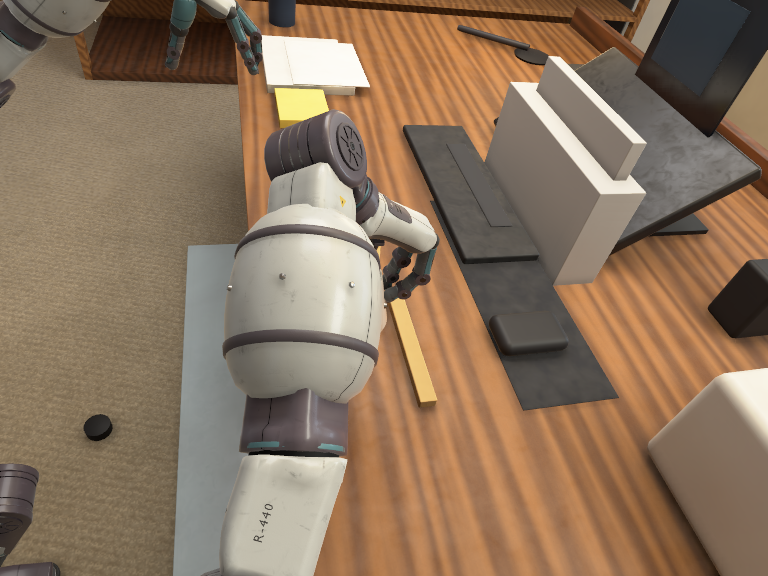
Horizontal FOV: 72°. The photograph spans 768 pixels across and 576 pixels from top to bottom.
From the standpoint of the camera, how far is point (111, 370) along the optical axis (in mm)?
1667

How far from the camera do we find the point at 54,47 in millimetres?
3080

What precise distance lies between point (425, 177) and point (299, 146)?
33.06 inches

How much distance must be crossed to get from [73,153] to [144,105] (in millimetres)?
531

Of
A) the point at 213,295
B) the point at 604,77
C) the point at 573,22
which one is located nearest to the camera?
the point at 604,77

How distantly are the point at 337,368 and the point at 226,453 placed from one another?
4.097 feet

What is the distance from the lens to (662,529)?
781 mm

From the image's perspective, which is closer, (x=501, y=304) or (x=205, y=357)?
(x=501, y=304)

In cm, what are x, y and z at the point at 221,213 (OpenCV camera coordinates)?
(-70.0, -32.1, 226.4)

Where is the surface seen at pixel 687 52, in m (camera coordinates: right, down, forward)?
(0.696, -0.540, 1.206)

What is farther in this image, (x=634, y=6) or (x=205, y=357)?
(x=634, y=6)

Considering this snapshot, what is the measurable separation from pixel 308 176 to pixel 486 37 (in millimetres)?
1847

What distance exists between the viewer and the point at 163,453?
4.941 feet

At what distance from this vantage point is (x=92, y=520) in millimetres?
1359

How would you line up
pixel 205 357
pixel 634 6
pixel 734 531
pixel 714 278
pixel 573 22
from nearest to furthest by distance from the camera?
pixel 734 531, pixel 714 278, pixel 205 357, pixel 573 22, pixel 634 6

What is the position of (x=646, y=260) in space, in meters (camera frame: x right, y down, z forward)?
(0.614, -0.064, 1.231)

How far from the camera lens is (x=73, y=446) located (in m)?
1.48

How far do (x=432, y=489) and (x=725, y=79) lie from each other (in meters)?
1.05

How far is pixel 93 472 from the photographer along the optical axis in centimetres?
144.2

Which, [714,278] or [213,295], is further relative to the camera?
[213,295]

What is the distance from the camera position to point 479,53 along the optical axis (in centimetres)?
197.2

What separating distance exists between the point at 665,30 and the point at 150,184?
2025 mm

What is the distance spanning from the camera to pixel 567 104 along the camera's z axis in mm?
1114
